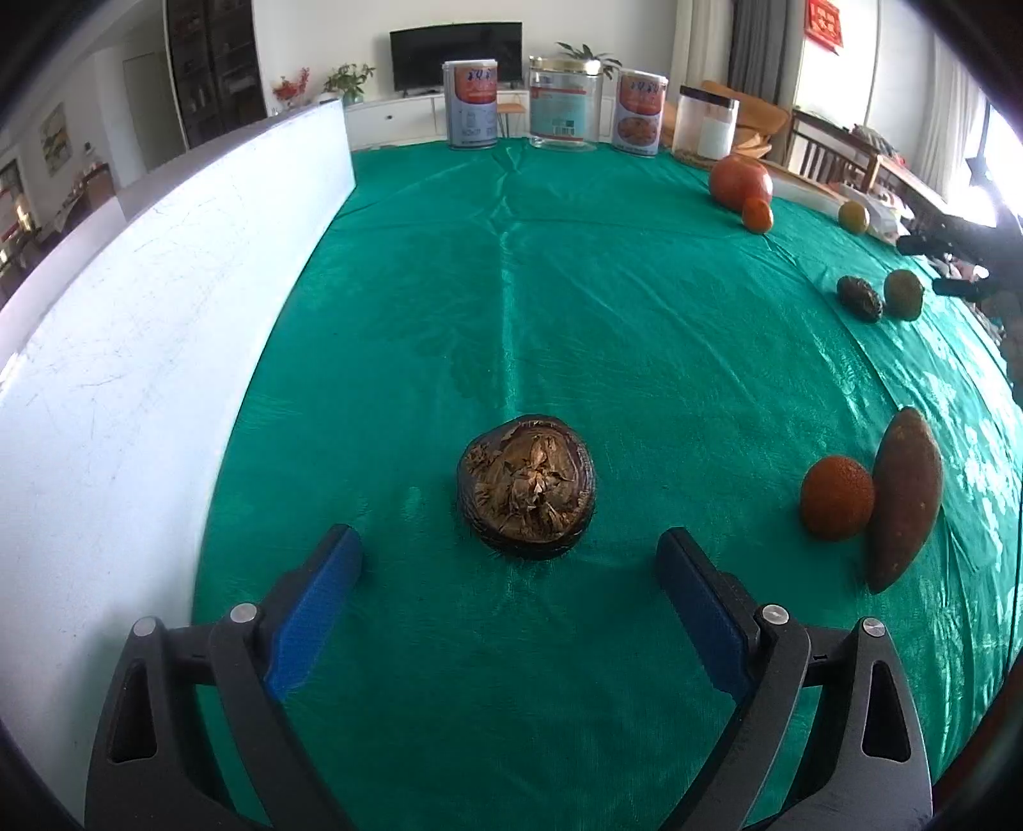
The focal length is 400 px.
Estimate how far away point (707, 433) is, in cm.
14.2
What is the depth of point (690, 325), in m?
0.183
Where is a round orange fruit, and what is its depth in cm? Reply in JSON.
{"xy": [836, 497], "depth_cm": 9.8}
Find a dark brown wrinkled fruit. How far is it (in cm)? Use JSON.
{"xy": [527, 483], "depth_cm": 10.1}
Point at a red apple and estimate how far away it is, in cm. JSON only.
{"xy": [736, 177], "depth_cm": 27.0}
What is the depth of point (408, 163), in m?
0.365
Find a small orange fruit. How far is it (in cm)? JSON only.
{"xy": [758, 217], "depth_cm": 25.8}
